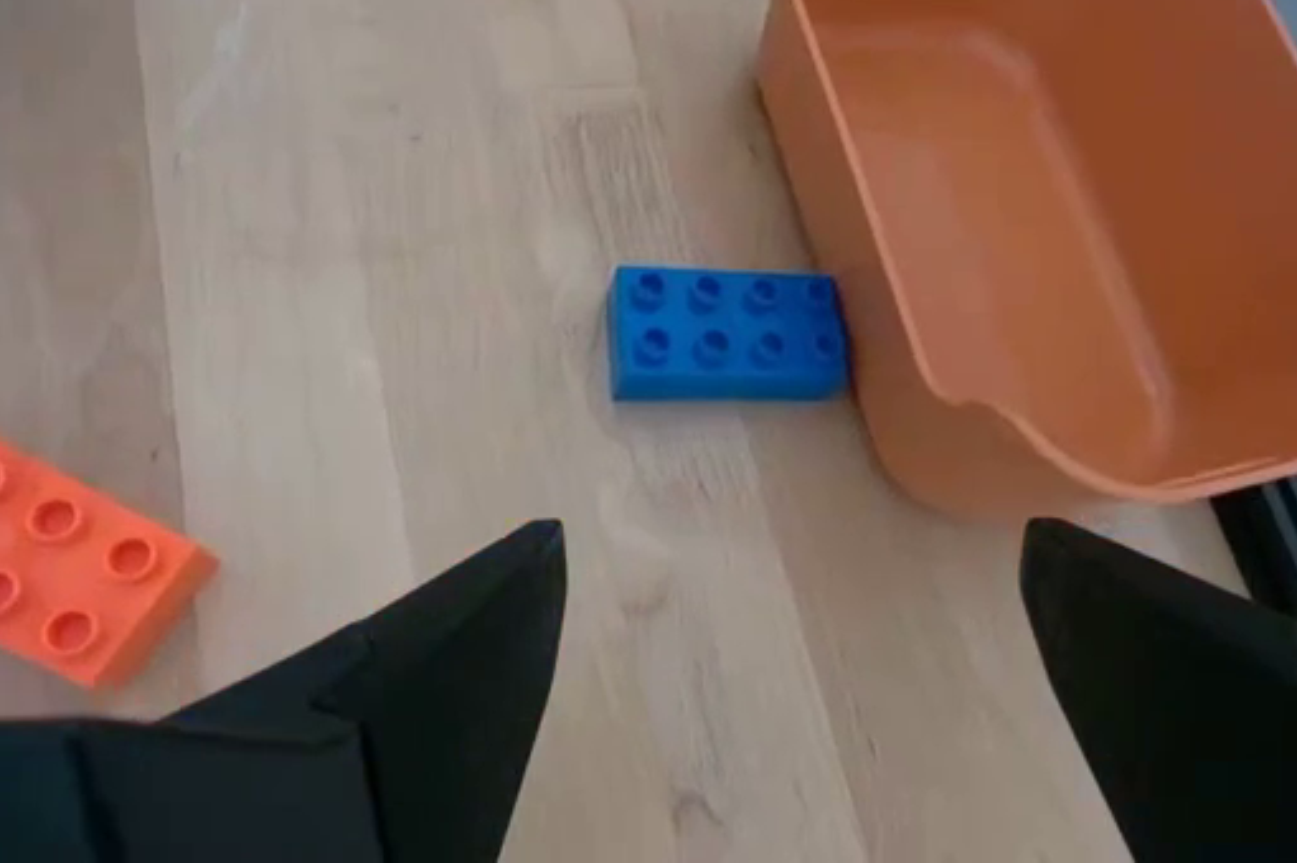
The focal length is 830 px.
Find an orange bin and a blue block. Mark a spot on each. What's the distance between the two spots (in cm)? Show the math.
Orange bin: at (1145, 331), depth ≈ 28.1 cm
Blue block: at (722, 333), depth ≈ 21.6 cm
Offset in the image plane ≈ 14.6 cm
Depth offset = 28.1 - 21.6 = 6.5 cm
Total distance = √(offset in the image plane² + depth offset²) = √(14.6² + 6.5²) = 16.0 cm
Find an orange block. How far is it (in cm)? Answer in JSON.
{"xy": [34, 562], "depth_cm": 15.7}
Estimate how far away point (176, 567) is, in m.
0.165
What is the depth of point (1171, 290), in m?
0.274
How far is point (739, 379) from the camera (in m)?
0.219
